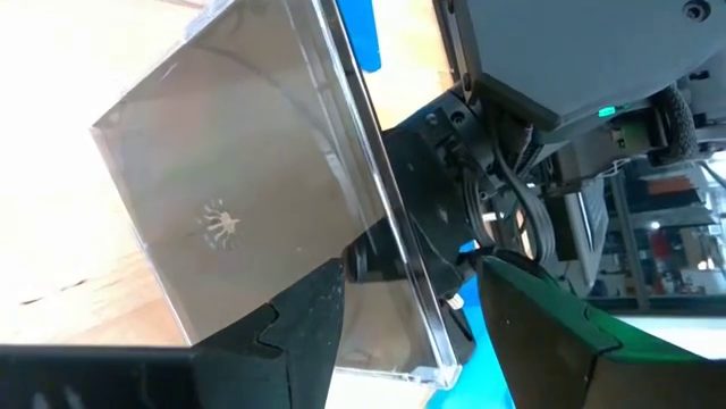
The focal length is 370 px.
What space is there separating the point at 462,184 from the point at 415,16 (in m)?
0.410

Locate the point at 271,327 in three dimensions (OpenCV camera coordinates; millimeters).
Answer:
(-16, 21, 64)

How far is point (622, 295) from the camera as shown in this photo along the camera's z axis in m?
3.089

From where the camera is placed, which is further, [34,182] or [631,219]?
[631,219]

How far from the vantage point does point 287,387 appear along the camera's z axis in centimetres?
6.0

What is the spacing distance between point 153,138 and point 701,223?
3704mm

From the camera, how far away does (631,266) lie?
118.90 inches

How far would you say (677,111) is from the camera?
0.165m

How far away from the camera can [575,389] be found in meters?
0.061

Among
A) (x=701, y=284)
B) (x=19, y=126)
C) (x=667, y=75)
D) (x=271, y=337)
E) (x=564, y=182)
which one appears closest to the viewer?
(x=271, y=337)

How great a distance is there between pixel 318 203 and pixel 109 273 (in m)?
0.118

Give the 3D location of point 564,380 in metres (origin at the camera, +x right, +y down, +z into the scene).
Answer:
(0.035, 0.030, 0.064)

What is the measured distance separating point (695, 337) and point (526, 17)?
3.538 m

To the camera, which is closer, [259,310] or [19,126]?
[259,310]

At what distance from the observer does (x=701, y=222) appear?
2.754 metres

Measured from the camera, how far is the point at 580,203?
0.842 m

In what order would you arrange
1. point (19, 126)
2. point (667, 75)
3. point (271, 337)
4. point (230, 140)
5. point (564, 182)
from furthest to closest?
point (564, 182), point (19, 126), point (230, 140), point (667, 75), point (271, 337)

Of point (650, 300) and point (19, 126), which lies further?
point (650, 300)

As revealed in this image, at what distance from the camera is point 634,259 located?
3.007 metres

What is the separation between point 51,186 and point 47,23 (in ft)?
0.248

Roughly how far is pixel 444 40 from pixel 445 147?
45.9 centimetres

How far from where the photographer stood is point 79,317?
157mm

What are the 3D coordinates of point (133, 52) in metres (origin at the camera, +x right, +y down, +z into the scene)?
(-0.123, -0.083, 0.192)
